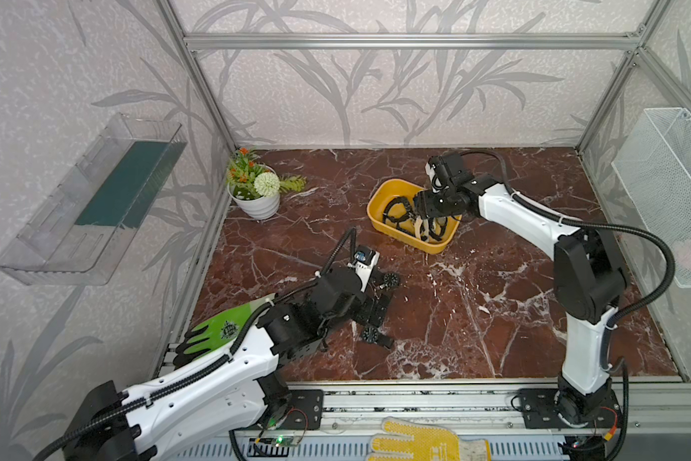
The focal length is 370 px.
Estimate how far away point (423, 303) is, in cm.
90.0
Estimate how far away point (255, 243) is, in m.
1.006
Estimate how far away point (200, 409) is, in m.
0.482
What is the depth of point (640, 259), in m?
0.996
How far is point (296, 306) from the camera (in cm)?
61.4
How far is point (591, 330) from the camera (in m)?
0.553
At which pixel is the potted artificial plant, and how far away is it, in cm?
(254, 187), 94.1 cm
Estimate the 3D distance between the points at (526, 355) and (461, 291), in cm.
19.7
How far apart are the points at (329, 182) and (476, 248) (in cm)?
48.4
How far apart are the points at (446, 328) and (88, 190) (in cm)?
79.0
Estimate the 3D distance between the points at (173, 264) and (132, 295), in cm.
14.5
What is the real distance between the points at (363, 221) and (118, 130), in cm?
60.9
